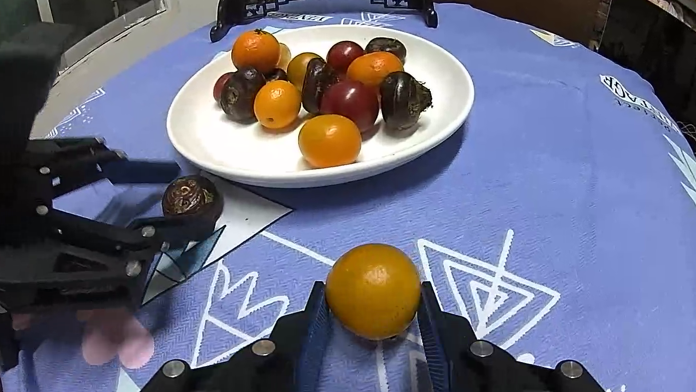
Am I right that the small orange fruit is wider than 5.6 cm?
no
